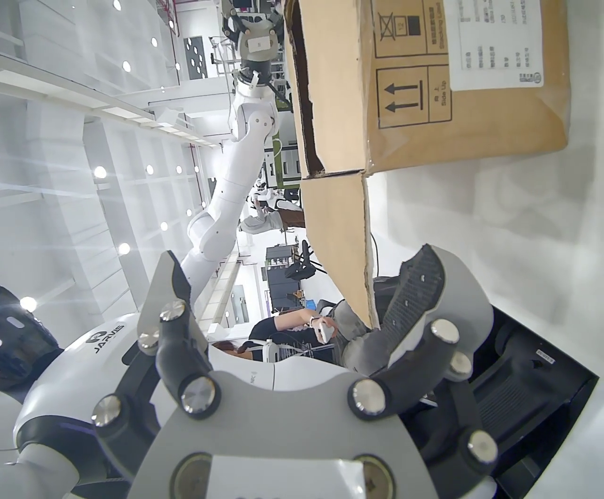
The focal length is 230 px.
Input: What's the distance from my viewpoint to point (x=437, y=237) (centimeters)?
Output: around 31.6cm
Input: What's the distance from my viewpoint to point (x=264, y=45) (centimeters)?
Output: around 37.6cm
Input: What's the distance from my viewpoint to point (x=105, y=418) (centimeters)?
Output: around 5.9cm
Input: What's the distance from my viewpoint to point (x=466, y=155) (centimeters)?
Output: around 14.8cm
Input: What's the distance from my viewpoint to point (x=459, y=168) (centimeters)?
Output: around 25.3cm
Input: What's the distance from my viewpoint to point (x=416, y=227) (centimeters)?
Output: around 36.5cm
